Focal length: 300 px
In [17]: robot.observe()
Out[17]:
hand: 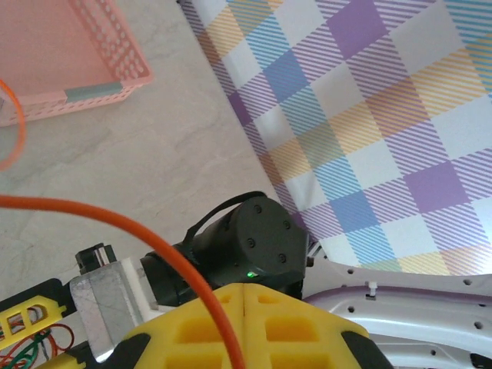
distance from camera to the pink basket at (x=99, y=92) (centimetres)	38
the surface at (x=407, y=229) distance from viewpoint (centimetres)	65
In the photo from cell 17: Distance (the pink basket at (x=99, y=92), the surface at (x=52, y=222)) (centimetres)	17
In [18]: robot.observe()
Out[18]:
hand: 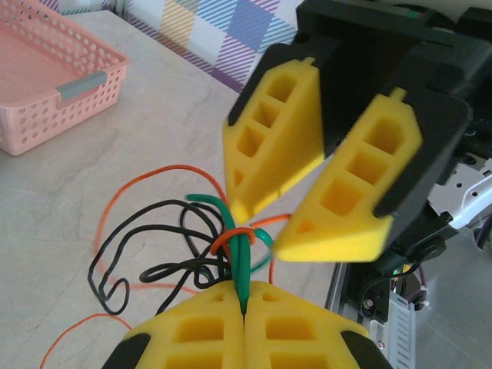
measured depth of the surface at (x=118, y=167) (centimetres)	42
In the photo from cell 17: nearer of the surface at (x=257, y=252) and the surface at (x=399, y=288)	surface at (x=257, y=252)
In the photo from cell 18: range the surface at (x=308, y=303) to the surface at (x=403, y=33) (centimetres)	9
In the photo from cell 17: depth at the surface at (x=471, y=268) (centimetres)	60
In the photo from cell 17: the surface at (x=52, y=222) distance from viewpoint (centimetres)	37
